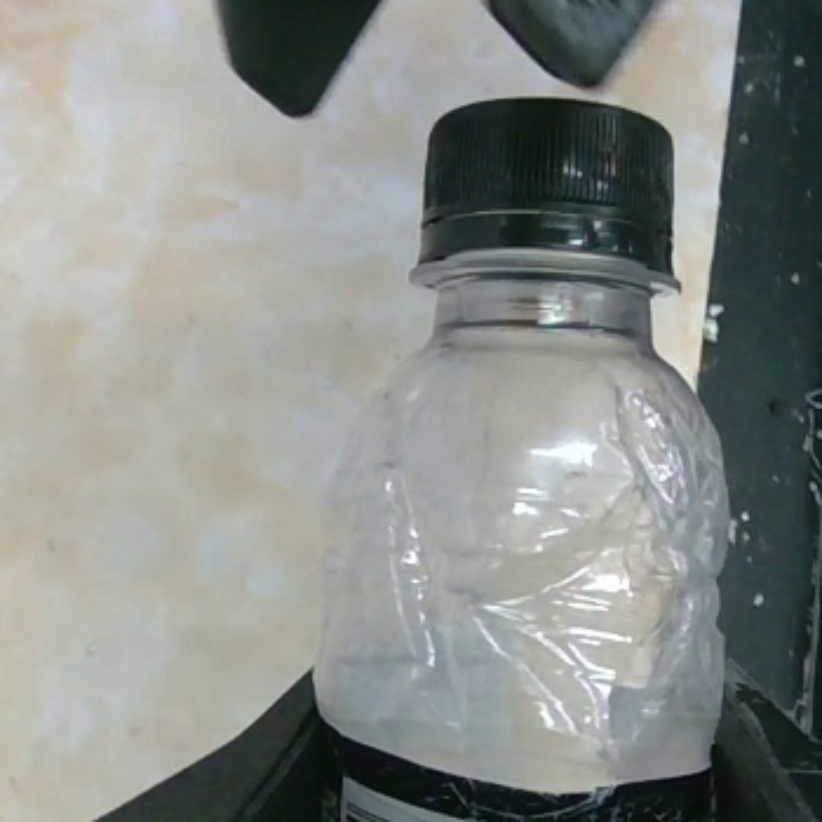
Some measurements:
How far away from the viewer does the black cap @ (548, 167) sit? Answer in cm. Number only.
10.7
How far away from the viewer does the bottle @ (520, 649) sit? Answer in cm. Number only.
10.2
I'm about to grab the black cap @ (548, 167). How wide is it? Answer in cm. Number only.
1.6
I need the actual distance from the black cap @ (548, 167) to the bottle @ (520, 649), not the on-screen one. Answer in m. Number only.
0.051
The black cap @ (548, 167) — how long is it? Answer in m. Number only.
0.027
